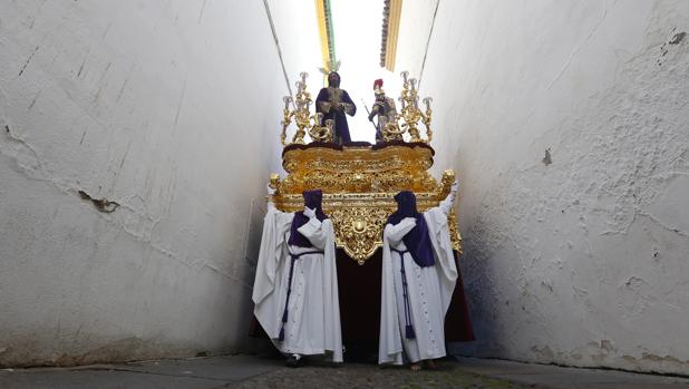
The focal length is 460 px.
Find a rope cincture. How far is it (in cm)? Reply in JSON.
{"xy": [406, 297], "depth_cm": 435.7}
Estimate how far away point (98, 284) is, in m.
2.909
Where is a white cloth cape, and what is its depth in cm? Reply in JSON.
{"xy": [306, 288], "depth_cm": 453.3}
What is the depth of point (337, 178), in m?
5.738
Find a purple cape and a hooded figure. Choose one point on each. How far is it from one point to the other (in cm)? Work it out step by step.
Purple cape: pixel (416, 233), depth ≈ 467.9 cm
Hooded figure: pixel (416, 282), depth ≈ 445.2 cm
Difference across the image ≈ 45.2 cm
Depth difference = 467.9 - 445.2 = 22.7 cm
Distance = √(difference across the image² + depth difference²) = √(45.2² + 22.7²) = 50.6 cm
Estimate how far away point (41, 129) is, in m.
2.559
